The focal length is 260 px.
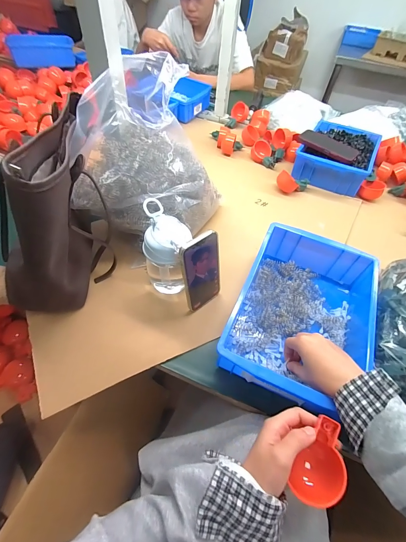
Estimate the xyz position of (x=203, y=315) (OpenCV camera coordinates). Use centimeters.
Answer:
(0.0, 8.1, 48.1)

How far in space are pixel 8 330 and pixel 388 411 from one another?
67.5 centimetres

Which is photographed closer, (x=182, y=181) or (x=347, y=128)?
(x=182, y=181)

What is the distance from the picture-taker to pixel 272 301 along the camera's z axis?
490mm

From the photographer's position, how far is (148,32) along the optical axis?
107.2 centimetres

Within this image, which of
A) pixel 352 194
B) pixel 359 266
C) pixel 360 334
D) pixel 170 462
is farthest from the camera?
pixel 352 194

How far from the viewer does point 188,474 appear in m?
0.303

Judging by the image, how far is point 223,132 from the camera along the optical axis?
2.806 feet

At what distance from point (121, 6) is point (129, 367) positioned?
1804mm

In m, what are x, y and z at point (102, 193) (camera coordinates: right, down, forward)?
(-0.171, -0.133, 0.452)

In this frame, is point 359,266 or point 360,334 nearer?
point 360,334

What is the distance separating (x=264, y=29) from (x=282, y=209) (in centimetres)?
214.0

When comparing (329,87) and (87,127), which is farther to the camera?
(329,87)

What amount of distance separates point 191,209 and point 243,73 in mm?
1002

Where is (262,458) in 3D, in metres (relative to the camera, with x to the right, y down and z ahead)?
(0.063, 0.198, 0.280)

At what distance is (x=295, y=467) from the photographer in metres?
0.302

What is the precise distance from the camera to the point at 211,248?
0.427 meters

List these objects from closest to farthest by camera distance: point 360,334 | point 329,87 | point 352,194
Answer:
point 360,334, point 352,194, point 329,87

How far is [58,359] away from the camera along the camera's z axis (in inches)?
16.40

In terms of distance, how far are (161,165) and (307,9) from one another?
7.875ft

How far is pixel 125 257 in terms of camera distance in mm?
541

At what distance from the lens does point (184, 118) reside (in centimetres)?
99.5

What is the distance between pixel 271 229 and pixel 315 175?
0.386m
